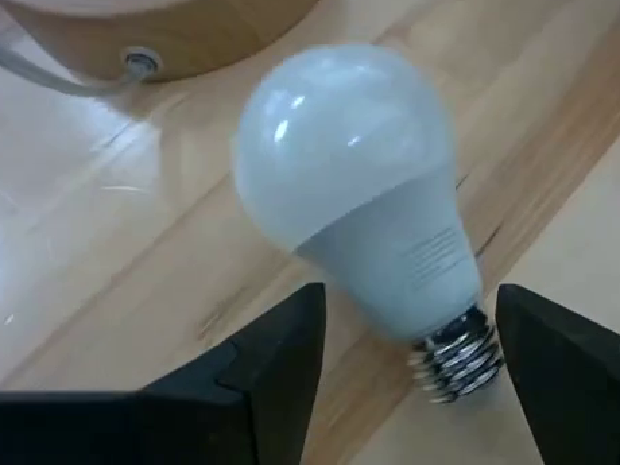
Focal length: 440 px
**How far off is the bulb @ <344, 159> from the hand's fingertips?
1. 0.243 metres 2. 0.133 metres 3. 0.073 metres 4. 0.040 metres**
4

